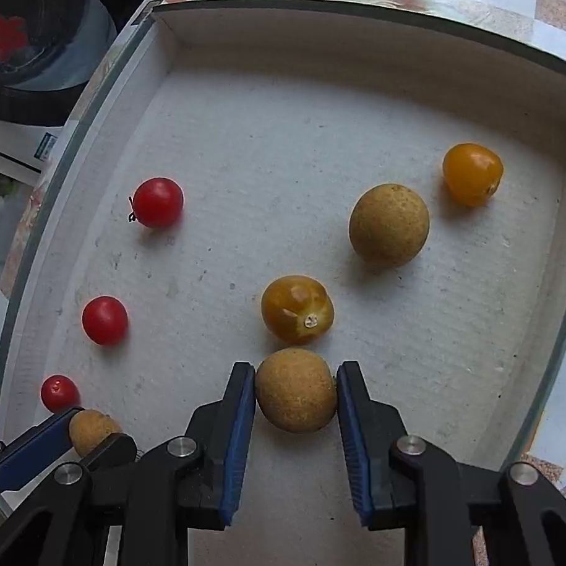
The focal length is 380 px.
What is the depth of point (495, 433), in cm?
10.5
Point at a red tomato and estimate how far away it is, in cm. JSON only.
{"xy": [105, 315], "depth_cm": 14.5}
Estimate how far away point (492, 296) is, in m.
0.120
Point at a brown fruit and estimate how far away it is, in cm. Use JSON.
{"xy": [294, 385], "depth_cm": 10.9}
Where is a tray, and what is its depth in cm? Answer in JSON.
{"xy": [277, 109], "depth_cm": 15.5}
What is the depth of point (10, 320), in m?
0.151
